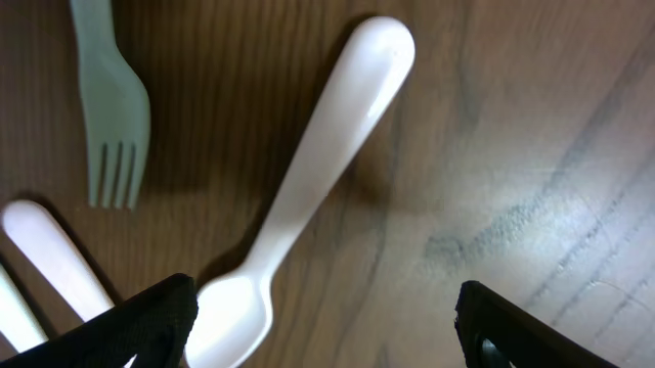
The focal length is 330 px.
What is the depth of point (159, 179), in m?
0.13
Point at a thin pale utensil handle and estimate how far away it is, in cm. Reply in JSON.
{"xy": [22, 330], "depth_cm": 15.5}
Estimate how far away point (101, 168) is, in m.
0.13
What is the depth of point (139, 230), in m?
0.14
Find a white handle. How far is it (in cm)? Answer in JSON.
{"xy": [376, 59], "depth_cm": 11.0}
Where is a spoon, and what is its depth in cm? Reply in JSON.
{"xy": [232, 323], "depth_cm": 14.7}
